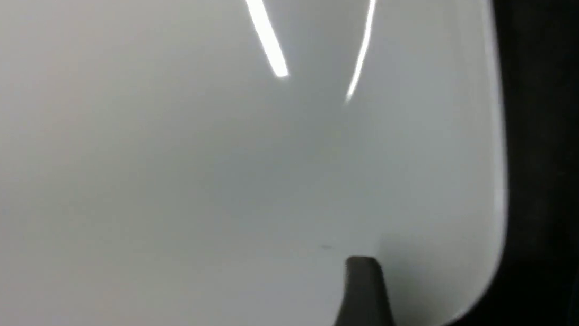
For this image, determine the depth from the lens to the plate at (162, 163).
Depth: 6.4 inches.
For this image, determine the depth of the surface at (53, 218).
Depth: 7.2 inches.
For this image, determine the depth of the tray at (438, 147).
Depth: 5.5 inches.
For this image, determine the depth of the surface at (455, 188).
Depth: 5.6 inches.
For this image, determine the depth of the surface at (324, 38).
Depth: 5.5 inches.
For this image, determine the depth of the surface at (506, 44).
Depth: 5.0 inches.
